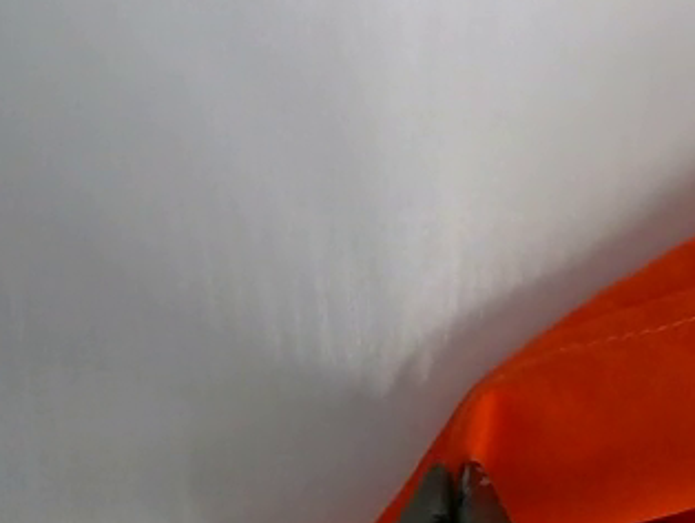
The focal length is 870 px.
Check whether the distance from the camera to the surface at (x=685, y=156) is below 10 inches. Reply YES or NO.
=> YES
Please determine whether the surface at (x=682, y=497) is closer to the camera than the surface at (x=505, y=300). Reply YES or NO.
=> YES
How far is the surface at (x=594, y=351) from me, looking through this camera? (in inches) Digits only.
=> 5.8
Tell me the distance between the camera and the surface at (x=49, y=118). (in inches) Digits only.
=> 5.5
